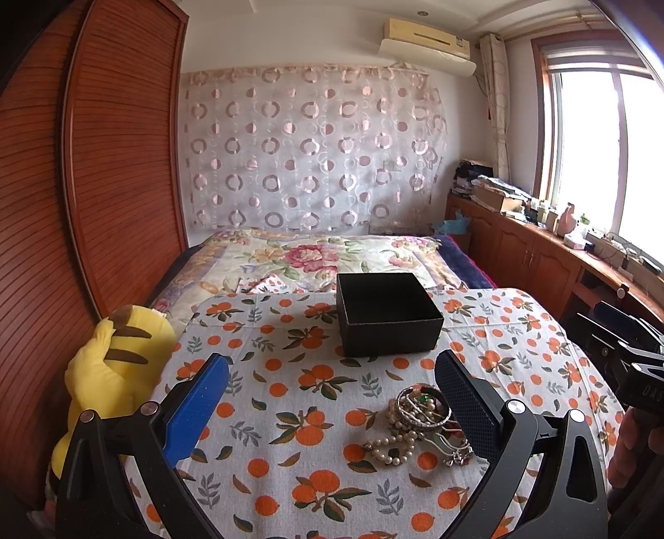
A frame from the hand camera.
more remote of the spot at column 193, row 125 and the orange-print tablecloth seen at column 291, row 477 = The spot at column 193, row 125
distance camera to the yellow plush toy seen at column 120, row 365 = 0.3 metres
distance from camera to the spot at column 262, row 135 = 1.8 metres
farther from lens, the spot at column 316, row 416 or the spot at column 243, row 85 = The spot at column 243, row 85
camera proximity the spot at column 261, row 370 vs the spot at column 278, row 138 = The spot at column 261, row 370
